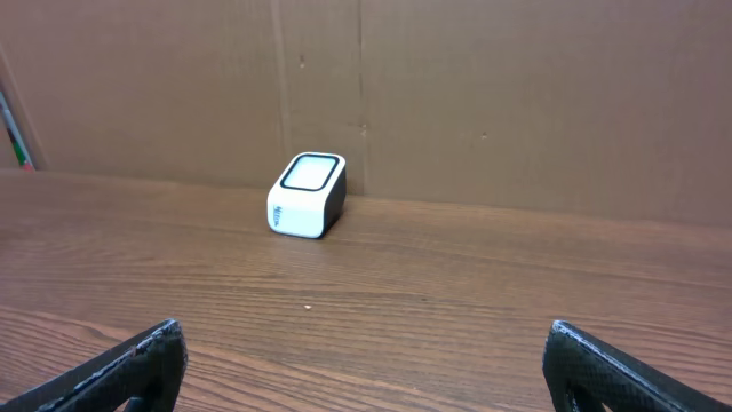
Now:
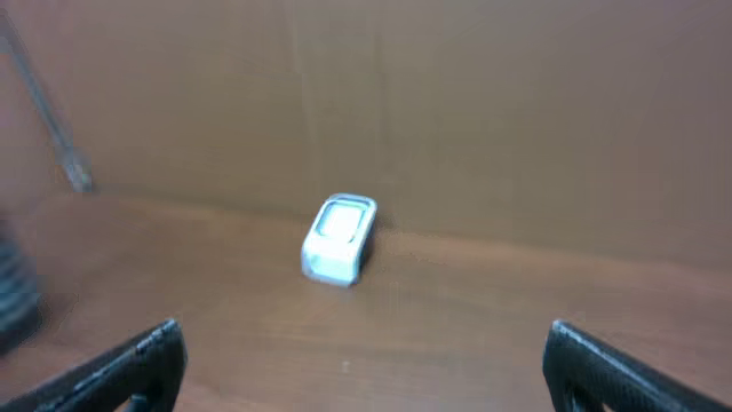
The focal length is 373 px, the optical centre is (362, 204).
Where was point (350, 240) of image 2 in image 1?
[320, 189]
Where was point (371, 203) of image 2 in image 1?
[340, 159]
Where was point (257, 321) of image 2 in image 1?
[208, 270]
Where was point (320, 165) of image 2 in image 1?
[290, 125]
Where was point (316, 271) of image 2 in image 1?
[280, 224]
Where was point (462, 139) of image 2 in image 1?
[438, 88]
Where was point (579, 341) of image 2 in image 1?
on the gripper
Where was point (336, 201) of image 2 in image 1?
[305, 157]
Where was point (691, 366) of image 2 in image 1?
[687, 301]
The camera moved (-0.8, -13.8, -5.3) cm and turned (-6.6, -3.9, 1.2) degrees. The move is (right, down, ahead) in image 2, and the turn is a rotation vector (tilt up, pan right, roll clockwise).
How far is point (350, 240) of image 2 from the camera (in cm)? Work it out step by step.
In image 1: (320, 189)
Lens distortion: small
Without the rotation = (320, 189) rotated by (6.6, 3.9, -1.2) degrees = (344, 146)
Parallax in y = 146 - 240 = -94 px
Pixels from centre = 146 - 204 = -58 px
Depth = (focal length * move down - pixels from centre * move ahead) / parallax = (373 * (-13.8) - (-58) * (-5.3)) / (-94) = (-5147.4 - 307.4) / (-94) = -5454.8 / (-94) = 58.0 cm
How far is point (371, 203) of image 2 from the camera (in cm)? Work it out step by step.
In image 1: (340, 159)
Lens distortion: small
Without the rotation = (340, 159) rotated by (6.6, 3.9, -1.2) degrees = (364, 115)
Parallax in y = 115 - 203 = -88 px
Pixels from centre = 115 - 204 = -89 px
Depth = (focal length * move down - pixels from centre * move ahead) / parallax = (373 * (-13.8) - (-89) * (-5.3)) / (-88) = (-5147.4 - 471.7) / (-88) = -5619.1 / (-88) = 63.9 cm
